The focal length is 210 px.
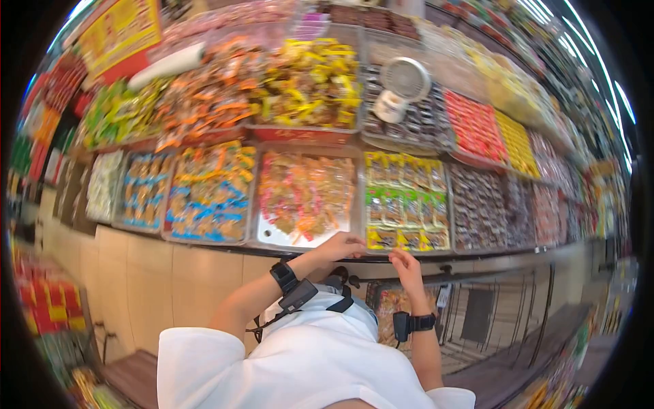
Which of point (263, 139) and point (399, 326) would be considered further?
point (263, 139)

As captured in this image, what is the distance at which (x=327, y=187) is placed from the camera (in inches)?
23.34

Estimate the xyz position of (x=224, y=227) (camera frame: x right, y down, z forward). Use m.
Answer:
(-0.271, 0.049, 0.516)

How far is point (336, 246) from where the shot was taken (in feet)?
1.314

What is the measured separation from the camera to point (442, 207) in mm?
578

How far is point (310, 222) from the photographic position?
1.984ft

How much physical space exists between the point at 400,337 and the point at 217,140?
27.64 inches

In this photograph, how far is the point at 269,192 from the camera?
56.8 centimetres

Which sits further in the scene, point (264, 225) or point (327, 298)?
point (264, 225)

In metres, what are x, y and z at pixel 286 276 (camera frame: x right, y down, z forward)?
(-0.070, 0.120, 0.357)

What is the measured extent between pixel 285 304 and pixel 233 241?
273 mm

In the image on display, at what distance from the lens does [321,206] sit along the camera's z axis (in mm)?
602

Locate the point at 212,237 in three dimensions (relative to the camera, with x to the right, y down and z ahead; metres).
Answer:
(-0.314, 0.078, 0.519)

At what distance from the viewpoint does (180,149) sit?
53.8 centimetres

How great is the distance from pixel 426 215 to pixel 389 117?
30.3 centimetres

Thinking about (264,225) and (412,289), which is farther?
(264,225)

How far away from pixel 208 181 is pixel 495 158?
0.966m

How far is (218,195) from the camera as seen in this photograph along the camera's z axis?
53.9 cm

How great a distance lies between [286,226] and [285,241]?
44 millimetres

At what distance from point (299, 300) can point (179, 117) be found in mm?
582

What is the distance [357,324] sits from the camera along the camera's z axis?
0.358 metres
